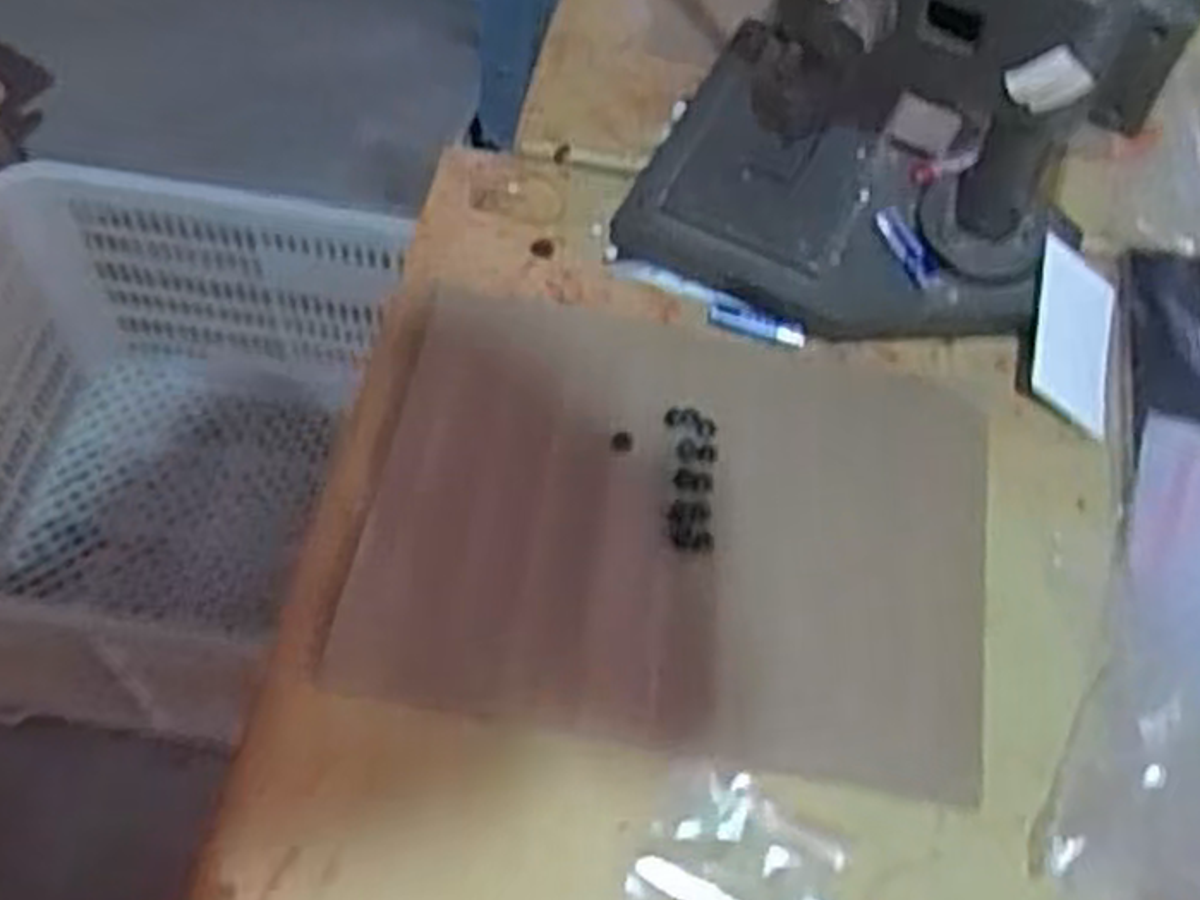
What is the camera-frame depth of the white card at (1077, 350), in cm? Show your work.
Edge pixels: (1048, 233), (1100, 441)
True size across the view ≈ 10.7 cm
Size in the image = sqrt((1100 - 1048)^2 + (441 - 233)^2) = 214 px
Focal length ≈ 1340 px
Distance from the camera = focal length * true size / size in the image = 1340 * 10.7 / 214 = 67.0 cm
